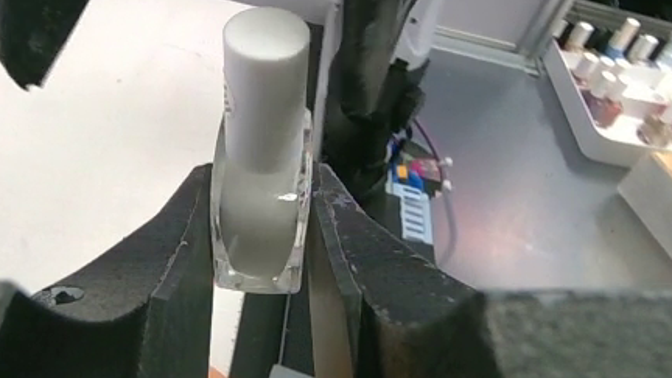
Question: From the viewpoint of someone standing in front of the camera but facing toward the lens, on which side, left or right, does the small bottle at (x=627, y=31) sit relative to the white cap at (x=268, y=39)?
Answer: left

Question: Suppose the small bottle at (x=627, y=31) were placed in the white cap at (x=268, y=39)'s spot. Would it appear larger in the camera image than it does now?
Answer: yes

Question: Is the pixel column number of the small bottle at (x=627, y=31) higher than that of the image's centre column?
Answer: yes

Question: Making a collage where they overlap and the real depth order is kept, which of the small bottle at (x=627, y=31) or the white cap at (x=268, y=39) goes in front?
Answer: the white cap

